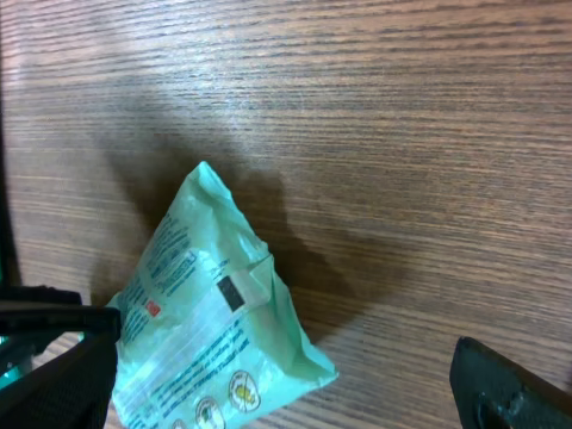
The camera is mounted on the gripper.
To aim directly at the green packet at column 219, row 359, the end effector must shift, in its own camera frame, down.
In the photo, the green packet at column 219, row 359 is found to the left of the gripper.
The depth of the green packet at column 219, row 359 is 0.130 m.
